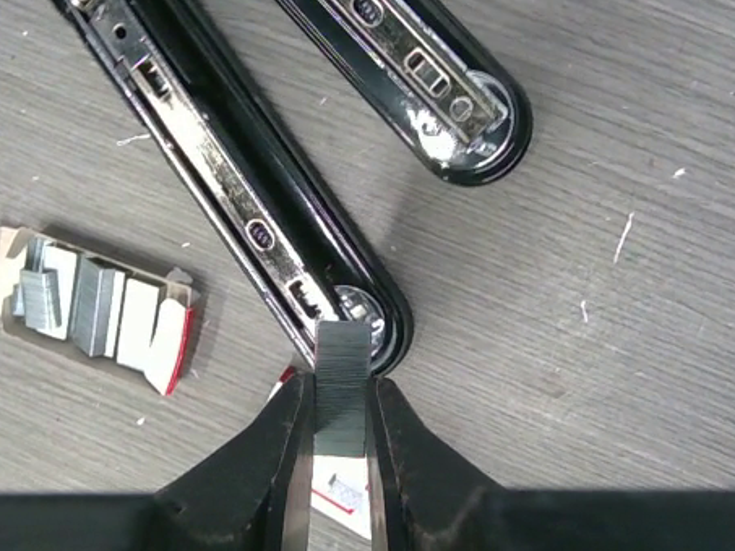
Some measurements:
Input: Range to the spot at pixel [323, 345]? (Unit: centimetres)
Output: Around 14.1 centimetres.
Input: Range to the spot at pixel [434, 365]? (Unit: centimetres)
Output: Around 22.5 centimetres.
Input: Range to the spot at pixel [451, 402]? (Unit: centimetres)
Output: Around 22.7 centimetres.
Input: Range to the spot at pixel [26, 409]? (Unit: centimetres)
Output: Around 25.4 centimetres.
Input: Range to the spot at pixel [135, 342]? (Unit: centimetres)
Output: Around 23.2 centimetres.
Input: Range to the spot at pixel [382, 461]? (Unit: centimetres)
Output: Around 9.2 centimetres.
